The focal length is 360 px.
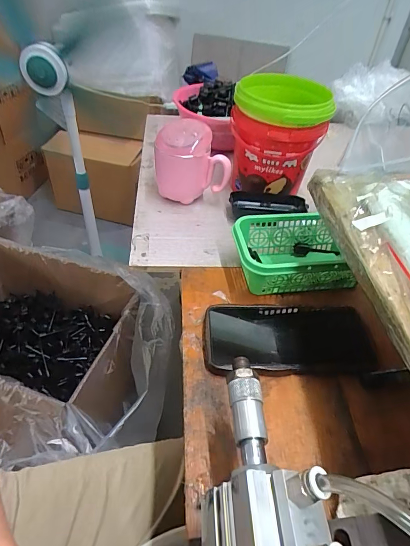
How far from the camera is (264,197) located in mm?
536

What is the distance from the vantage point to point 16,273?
0.90 meters

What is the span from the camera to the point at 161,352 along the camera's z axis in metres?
0.63

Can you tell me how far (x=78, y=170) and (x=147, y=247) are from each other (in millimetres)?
792

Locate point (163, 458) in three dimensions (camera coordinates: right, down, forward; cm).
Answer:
(-5.1, 22.8, 44.0)

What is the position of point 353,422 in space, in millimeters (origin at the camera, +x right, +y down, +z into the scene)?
(128, 128, 308)

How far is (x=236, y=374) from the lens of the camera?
0.845ft

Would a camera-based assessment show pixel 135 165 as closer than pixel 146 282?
No

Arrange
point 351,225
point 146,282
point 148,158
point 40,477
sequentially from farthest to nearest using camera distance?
point 146,282
point 148,158
point 40,477
point 351,225

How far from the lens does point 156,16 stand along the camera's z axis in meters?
1.40

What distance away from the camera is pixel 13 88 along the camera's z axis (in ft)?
4.89

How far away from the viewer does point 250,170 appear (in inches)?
20.49

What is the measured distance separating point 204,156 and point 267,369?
290 mm

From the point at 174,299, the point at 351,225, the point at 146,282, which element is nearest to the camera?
the point at 351,225

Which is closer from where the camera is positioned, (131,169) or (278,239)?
(278,239)

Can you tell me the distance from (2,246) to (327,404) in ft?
2.68

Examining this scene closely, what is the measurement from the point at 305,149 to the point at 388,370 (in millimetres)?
302

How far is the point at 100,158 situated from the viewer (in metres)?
1.54

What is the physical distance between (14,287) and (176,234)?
646 millimetres

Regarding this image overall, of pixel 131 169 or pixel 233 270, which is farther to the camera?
pixel 131 169

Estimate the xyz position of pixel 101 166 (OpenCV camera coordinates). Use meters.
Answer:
(-0.445, -0.462, 1.545)

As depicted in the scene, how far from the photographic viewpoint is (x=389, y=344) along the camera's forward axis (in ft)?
1.15

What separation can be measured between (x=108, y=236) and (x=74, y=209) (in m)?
0.21
